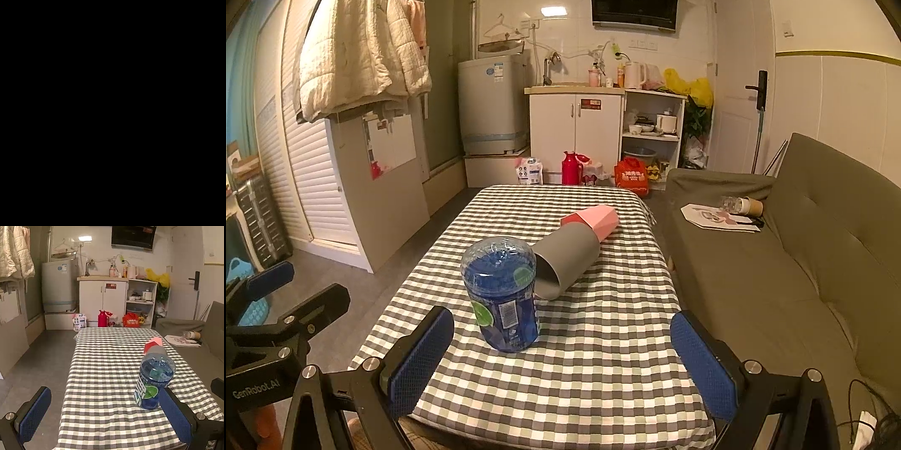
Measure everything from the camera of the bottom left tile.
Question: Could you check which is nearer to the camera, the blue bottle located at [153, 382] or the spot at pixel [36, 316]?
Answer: Going with the blue bottle located at [153, 382].

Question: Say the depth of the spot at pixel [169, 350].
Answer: That's 50.5cm.

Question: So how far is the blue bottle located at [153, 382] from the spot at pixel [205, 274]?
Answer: I'd say 162.3cm.

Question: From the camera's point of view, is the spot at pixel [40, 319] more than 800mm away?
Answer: yes

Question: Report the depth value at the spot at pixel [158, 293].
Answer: Estimated at 206.5cm.

